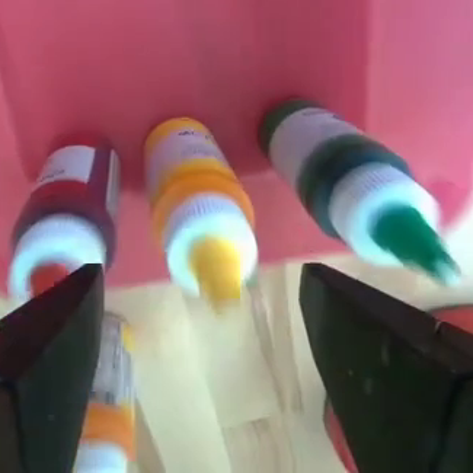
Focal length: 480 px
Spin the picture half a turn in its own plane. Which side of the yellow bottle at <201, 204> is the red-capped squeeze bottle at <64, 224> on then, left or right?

right

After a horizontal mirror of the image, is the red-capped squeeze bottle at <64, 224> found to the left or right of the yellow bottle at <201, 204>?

right

